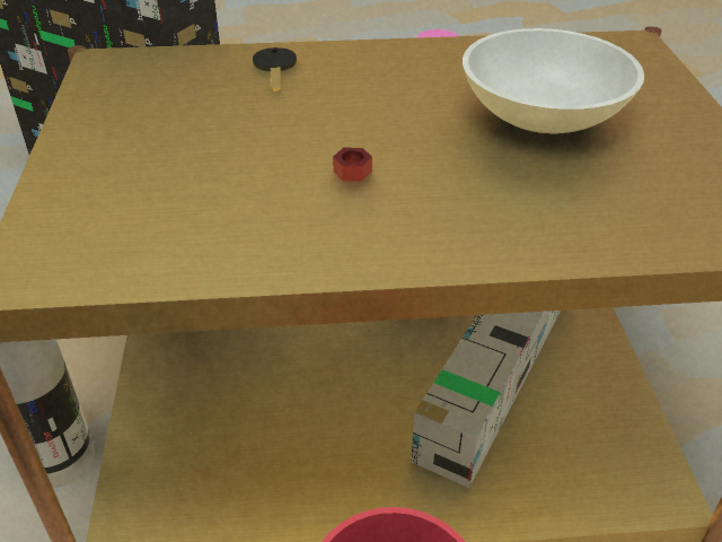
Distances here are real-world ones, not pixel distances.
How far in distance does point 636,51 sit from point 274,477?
13.23 inches

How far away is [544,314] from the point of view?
20.15 inches

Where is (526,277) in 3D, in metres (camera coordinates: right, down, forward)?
(0.066, 0.002, 0.314)

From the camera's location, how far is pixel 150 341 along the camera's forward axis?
1.829 feet

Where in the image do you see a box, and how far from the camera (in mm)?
(476, 392), 459 mm

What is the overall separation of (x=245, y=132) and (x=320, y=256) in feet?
0.354

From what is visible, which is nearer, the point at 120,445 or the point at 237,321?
the point at 237,321

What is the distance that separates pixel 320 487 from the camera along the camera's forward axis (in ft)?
1.529

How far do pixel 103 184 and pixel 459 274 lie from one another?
171mm

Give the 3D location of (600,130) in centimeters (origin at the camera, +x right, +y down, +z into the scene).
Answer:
(12.3, -7.2, 40.1)

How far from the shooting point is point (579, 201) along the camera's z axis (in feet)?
1.159

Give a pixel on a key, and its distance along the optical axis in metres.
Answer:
(274, 63), 0.451 metres

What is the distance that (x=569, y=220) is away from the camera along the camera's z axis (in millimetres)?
342

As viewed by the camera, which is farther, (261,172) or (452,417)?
(452,417)

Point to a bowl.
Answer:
(551, 78)

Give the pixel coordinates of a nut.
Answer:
(352, 164)

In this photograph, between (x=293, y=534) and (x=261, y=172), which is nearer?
(x=261, y=172)

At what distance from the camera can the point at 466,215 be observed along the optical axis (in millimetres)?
345

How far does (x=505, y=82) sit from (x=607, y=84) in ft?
0.173

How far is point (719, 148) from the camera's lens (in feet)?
1.273

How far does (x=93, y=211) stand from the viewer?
347 millimetres
